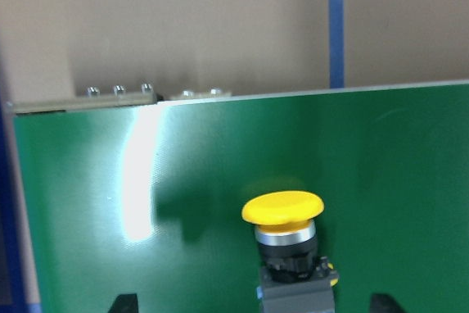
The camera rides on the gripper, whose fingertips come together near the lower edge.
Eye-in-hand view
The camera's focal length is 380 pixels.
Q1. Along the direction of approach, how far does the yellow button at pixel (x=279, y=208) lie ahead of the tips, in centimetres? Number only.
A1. 4

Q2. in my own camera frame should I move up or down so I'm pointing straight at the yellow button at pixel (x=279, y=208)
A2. up

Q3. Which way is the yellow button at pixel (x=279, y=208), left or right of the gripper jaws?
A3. right

